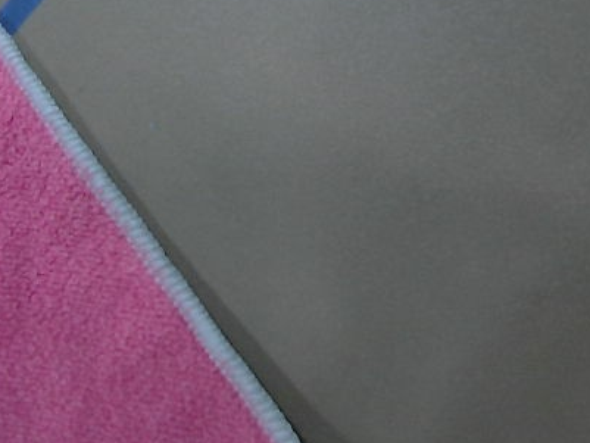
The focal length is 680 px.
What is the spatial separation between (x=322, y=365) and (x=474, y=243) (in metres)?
0.05

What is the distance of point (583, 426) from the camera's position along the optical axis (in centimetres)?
15.3

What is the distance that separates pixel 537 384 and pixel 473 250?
0.03m

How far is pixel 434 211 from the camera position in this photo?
16.5 centimetres

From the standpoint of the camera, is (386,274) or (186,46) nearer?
(386,274)

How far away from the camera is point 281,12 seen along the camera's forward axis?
7.09 inches

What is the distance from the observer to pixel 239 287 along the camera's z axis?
181 millimetres

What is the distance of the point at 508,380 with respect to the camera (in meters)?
0.16

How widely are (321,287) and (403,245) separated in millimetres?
24

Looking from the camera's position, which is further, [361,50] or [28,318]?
[28,318]

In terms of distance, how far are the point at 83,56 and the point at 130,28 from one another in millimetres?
17

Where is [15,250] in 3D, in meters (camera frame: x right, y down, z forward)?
(-0.083, 0.009, 0.201)

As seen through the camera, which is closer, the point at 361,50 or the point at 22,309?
the point at 361,50

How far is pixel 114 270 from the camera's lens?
19.1 cm

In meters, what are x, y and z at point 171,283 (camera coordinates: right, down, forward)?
(-0.034, 0.017, 0.185)

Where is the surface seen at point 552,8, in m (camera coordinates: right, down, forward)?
(0.061, -0.050, 0.158)

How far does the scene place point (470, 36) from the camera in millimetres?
164

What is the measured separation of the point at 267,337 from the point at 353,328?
23mm

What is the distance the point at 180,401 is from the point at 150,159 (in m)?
0.07

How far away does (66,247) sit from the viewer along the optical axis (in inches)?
7.72

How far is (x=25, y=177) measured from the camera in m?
0.20
